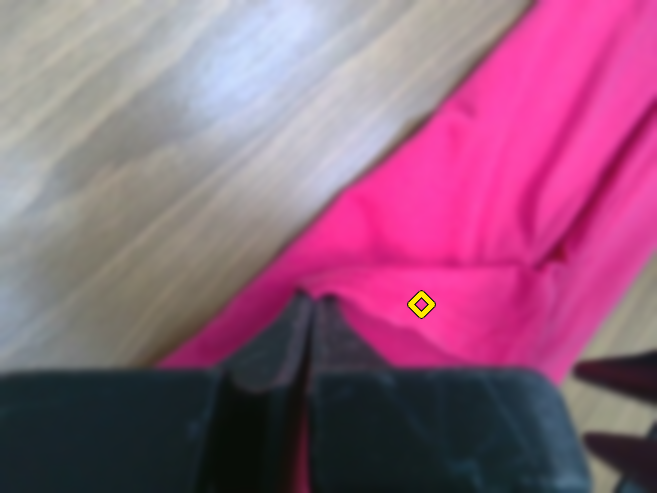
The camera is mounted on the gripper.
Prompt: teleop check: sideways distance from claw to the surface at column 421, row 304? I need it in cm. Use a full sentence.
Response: The left/right displacement of the surface at column 421, row 304 relative to the tool tip is 5.0 cm to the right.

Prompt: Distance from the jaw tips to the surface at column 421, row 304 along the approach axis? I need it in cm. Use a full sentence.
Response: Depth-wise, along the approach, the surface at column 421, row 304 lies in front of the fingers by 2.2 cm.

